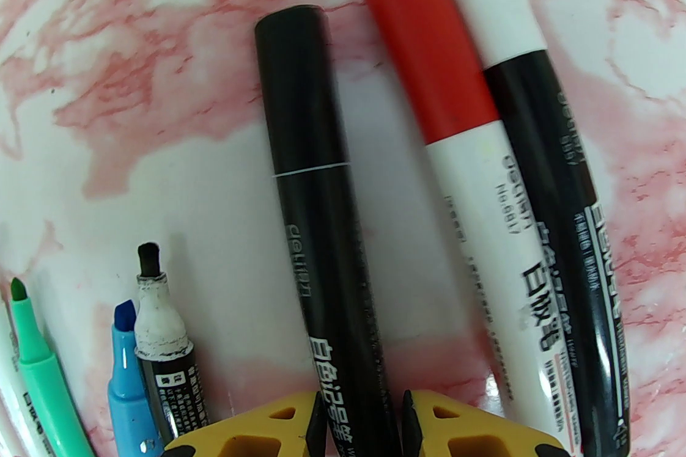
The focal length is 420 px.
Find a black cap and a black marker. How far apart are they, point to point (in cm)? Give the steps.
Black cap: pixel (291, 40), depth ≈ 7.3 cm
Black marker: pixel (296, 75), depth ≈ 7.3 cm
Offset in the image plane ≈ 0.7 cm
Depth offset = 7.3 − 7.3 = 0.0 cm
Distance = √(offset in the image plane² + depth offset²) = √(0.7² + 0.0²) = 0.7 cm
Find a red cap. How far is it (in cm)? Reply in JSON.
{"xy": [411, 1], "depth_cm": 6.9}
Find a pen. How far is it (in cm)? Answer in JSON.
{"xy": [41, 371], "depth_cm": 8.7}
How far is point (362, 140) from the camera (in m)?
0.086
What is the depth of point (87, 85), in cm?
8.8
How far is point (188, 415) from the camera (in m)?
0.082
